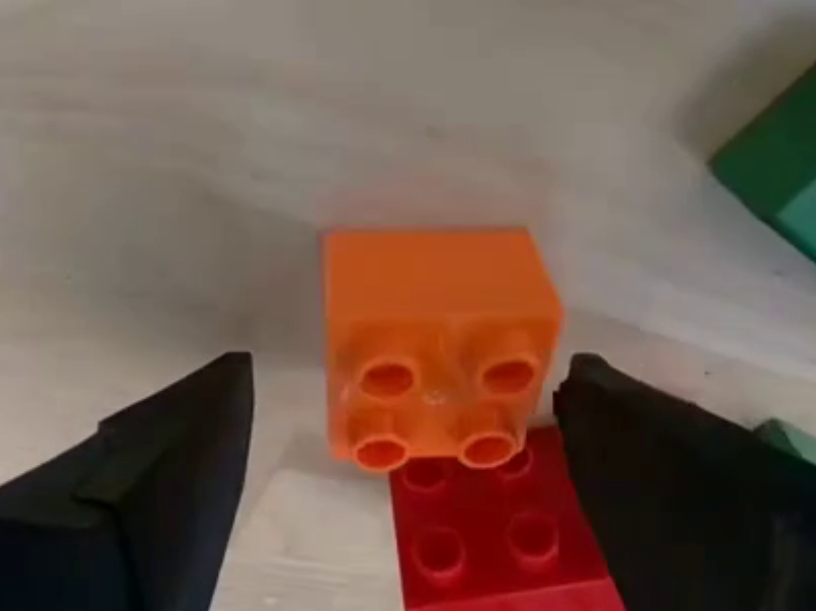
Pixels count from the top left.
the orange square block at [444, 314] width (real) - 0.031 m
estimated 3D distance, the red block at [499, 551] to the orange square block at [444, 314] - 0.050 m
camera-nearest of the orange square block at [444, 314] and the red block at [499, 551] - the orange square block
